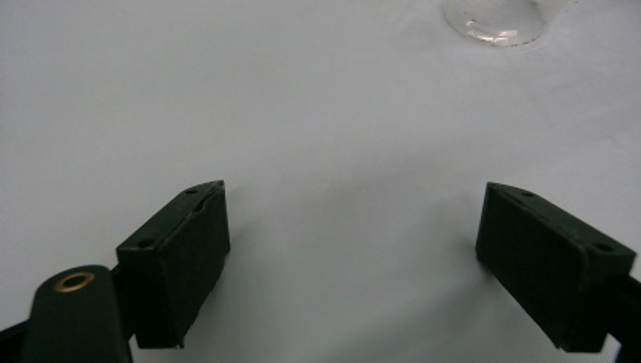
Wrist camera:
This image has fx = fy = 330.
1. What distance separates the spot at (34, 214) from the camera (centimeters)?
Estimated at 11.0 centimeters.
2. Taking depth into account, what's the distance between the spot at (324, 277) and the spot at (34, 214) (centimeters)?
10.1 centimeters
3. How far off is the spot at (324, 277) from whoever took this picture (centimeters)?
It's roughly 9.9 centimeters from the lens.
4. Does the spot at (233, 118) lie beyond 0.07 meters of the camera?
Yep
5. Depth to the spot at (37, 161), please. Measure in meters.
That's 0.120 meters.
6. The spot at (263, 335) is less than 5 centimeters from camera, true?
Nope
